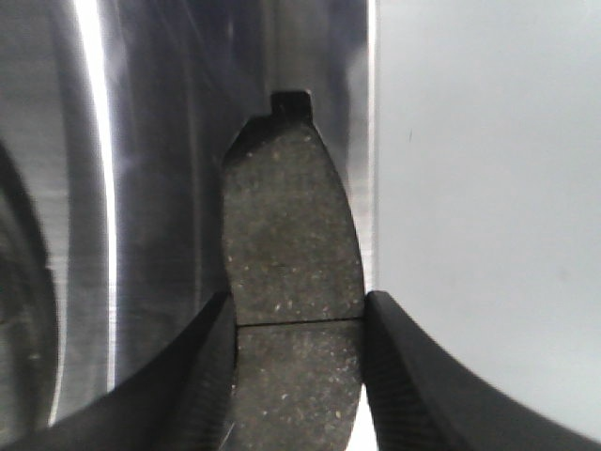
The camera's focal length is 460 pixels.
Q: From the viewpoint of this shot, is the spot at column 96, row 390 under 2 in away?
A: No
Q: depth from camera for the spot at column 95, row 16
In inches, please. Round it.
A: 5 in
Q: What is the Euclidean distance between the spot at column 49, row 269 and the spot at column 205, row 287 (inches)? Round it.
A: 2 in
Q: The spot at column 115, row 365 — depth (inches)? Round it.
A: 6 in
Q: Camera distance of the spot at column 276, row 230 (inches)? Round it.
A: 4 in
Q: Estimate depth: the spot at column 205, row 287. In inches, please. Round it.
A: 6 in
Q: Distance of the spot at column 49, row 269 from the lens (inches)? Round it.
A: 5 in
